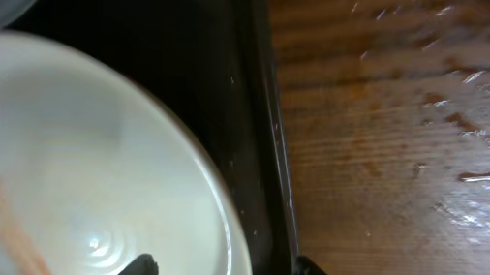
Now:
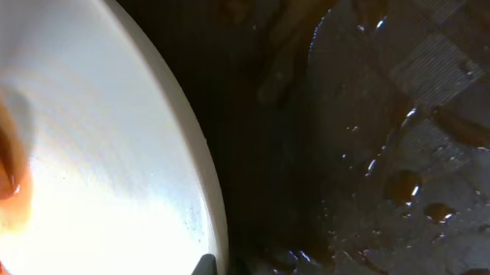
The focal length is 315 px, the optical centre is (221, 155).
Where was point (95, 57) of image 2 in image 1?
out of view
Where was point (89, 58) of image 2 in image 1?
out of view
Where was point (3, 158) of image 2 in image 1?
out of view
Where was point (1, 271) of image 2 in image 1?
out of view
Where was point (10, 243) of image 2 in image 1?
out of view
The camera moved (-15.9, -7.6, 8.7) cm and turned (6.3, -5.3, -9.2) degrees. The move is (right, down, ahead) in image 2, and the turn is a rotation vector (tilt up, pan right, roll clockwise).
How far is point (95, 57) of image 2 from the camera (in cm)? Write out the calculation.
In image 1: out of view, so can't triangulate
Depth by eye ≈ 9.3 cm
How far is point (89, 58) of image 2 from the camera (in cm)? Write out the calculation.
In image 1: out of view, so can't triangulate
Depth by eye ≈ 9.5 cm
